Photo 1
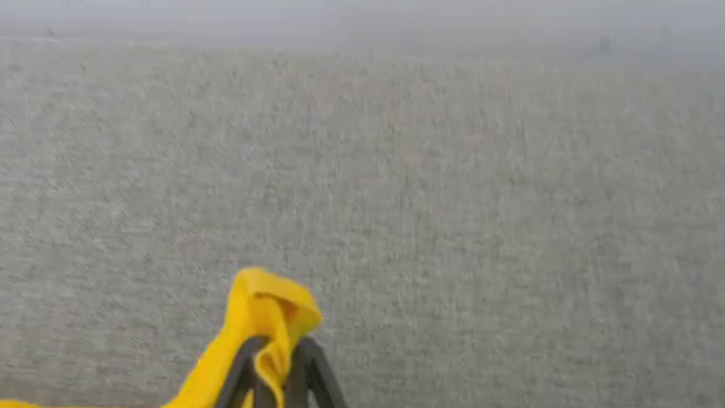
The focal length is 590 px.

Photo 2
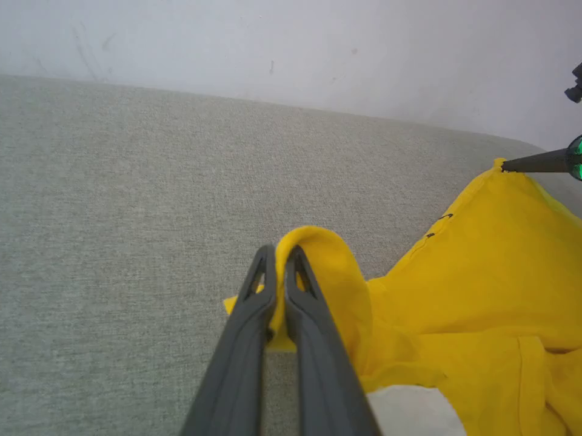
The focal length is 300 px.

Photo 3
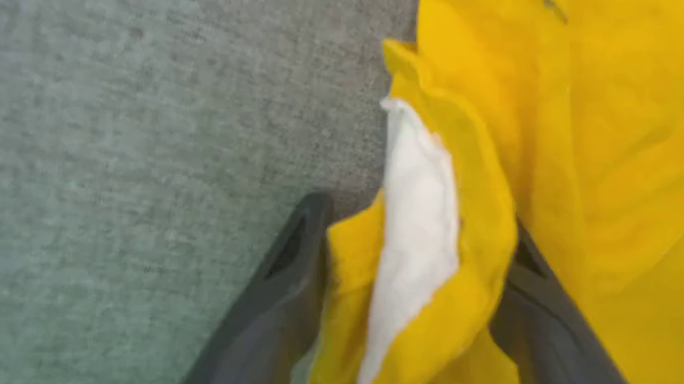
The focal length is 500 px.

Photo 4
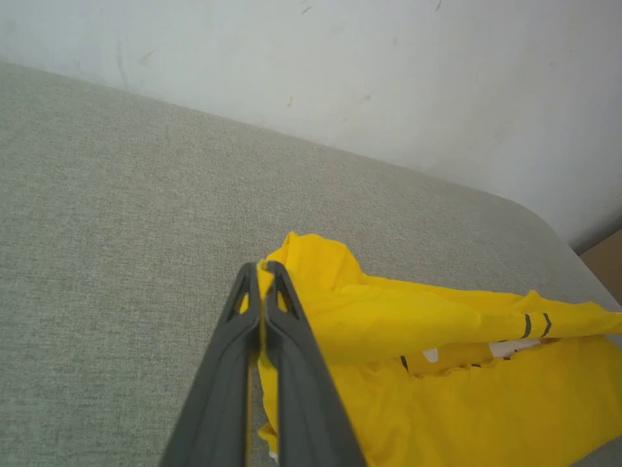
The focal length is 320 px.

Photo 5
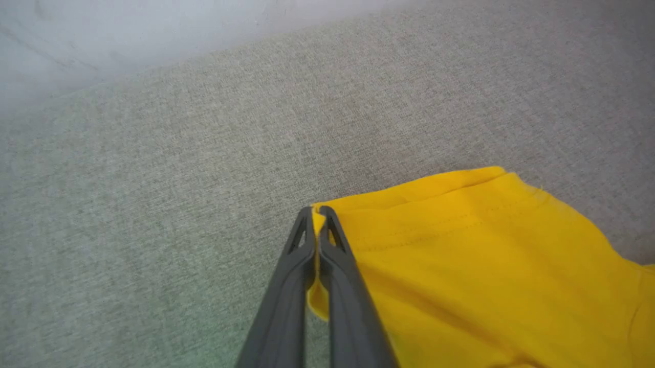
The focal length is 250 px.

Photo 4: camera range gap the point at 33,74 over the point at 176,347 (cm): 12.6
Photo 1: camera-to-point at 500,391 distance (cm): 15.0
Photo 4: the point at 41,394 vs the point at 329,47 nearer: point at 41,394
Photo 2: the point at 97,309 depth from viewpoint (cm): 15.1
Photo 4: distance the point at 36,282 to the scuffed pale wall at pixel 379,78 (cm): 53.8
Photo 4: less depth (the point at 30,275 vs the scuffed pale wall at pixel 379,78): point at 30,275
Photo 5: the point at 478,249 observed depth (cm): 11.9
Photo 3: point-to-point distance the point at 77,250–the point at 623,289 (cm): 12.1
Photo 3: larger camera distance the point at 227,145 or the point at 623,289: point at 623,289
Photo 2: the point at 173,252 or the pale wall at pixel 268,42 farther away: pale wall at pixel 268,42
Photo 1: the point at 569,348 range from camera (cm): 16.0
